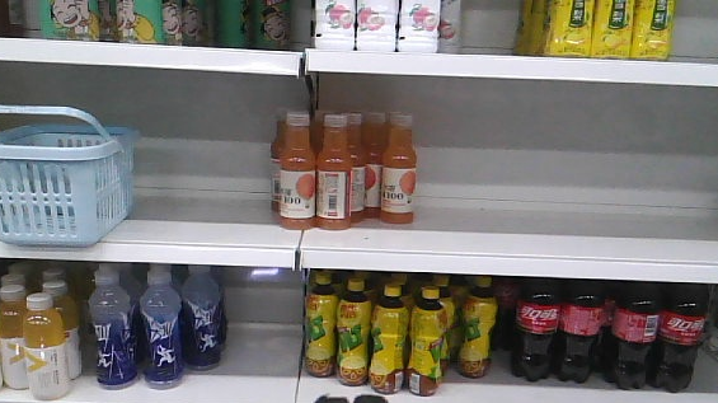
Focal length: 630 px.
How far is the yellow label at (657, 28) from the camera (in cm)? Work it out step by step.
True size ≈ 5.3 cm
Edge pixels: (634, 27), (671, 30)
Apparent size = √((671 − 634)² + (30 − 27)²) = 37 px
Depth = focal length × true size ÷ apparent size = 630 × 5.3 ÷ 37 = 90.2 cm
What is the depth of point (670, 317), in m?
1.003
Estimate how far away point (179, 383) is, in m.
1.200
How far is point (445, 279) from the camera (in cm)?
101.7
